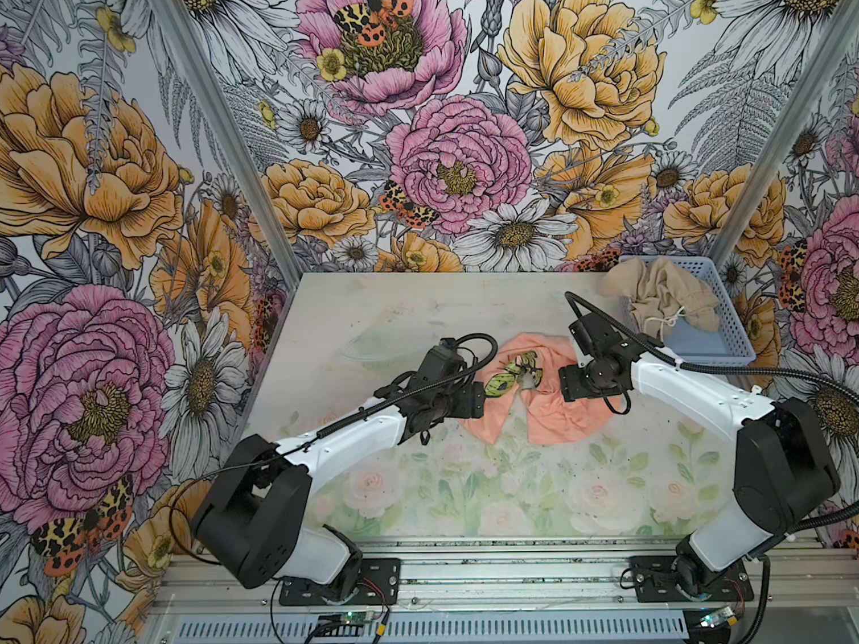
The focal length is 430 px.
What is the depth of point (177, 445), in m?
0.798
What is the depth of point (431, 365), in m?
0.690
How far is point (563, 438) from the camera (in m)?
0.923
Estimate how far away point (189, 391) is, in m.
0.831
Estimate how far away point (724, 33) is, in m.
0.815
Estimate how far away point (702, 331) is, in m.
1.108
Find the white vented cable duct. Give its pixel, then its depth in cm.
(641, 628), 71.7 cm
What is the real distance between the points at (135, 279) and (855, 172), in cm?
125.6
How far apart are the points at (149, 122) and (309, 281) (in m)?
0.556
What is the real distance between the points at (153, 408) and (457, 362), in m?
0.531
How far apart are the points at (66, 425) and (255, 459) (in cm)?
35.4
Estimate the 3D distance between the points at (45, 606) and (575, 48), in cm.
119.4
